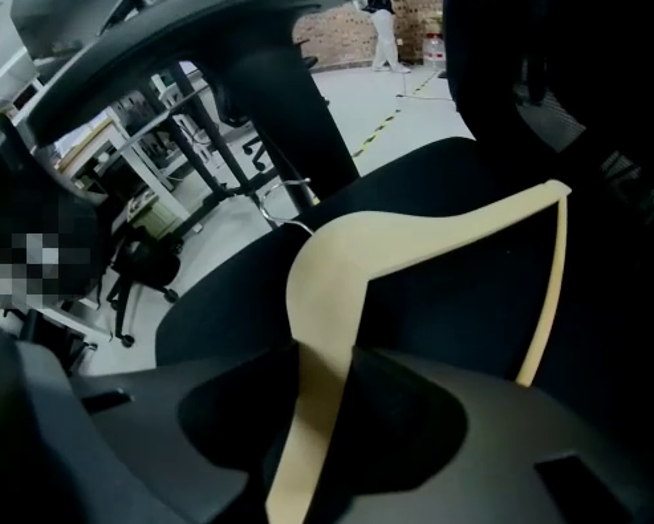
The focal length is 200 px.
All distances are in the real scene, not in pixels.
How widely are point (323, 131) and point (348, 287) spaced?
136 millimetres

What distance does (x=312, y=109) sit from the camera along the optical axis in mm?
136

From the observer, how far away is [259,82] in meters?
0.102

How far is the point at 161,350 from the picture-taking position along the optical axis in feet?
0.485

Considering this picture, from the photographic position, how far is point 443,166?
165 millimetres

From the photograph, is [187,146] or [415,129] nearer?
[187,146]

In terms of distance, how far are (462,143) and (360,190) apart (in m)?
0.141

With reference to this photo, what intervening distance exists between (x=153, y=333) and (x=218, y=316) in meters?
1.027

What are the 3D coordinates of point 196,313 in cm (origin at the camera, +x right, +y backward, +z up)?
(-10.8, -15.1, -4.6)

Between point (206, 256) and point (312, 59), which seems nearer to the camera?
point (206, 256)

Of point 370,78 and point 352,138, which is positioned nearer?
point 352,138

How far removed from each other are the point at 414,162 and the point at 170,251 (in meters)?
1.192

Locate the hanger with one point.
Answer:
(433, 238)

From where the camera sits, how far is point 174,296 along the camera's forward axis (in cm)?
82.4

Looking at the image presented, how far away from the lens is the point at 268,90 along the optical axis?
11.0 centimetres

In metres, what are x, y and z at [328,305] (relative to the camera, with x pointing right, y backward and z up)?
(0.001, -0.117, -0.026)

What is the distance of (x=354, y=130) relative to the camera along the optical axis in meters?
1.223

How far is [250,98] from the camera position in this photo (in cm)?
11.1
